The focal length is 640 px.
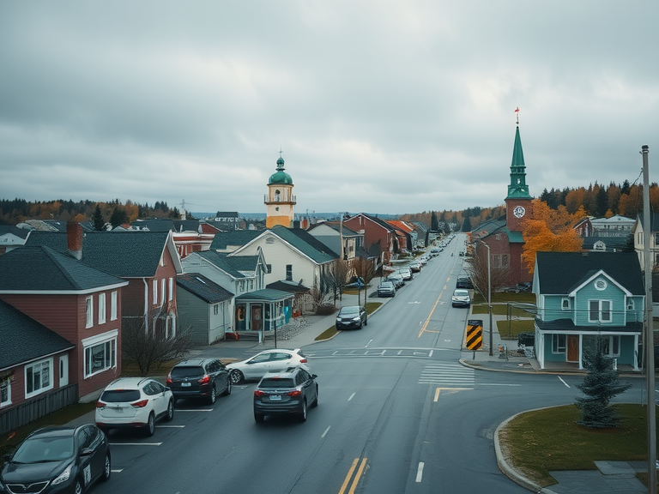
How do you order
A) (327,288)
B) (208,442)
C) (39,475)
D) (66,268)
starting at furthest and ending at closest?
(327,288), (66,268), (208,442), (39,475)

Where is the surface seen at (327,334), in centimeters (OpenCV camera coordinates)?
(-15, 687, 5068)

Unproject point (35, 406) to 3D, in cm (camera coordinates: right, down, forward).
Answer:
(-1061, 579, 2370)

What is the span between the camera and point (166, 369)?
35383 millimetres

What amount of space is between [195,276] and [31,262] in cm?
2164

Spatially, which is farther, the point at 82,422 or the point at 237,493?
the point at 82,422

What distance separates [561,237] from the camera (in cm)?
7292

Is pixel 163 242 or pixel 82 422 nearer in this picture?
pixel 82 422

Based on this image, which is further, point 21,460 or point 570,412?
point 570,412

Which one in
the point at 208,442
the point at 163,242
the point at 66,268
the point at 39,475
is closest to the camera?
the point at 39,475

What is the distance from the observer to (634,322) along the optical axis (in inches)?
1481

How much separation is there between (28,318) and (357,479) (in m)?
17.5

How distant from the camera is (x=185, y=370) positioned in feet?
85.0

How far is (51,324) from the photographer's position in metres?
27.4

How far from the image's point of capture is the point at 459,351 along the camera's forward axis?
140 ft

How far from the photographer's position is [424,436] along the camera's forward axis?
2068cm

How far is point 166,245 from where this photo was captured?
4123 centimetres

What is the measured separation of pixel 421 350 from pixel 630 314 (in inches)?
517

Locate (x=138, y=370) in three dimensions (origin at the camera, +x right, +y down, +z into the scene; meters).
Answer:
(-10.38, 6.71, 35.48)

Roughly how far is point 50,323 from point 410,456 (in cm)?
1697

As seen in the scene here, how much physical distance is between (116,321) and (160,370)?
14.0 ft

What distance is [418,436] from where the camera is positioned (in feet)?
67.8

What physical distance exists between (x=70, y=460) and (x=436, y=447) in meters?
10.3
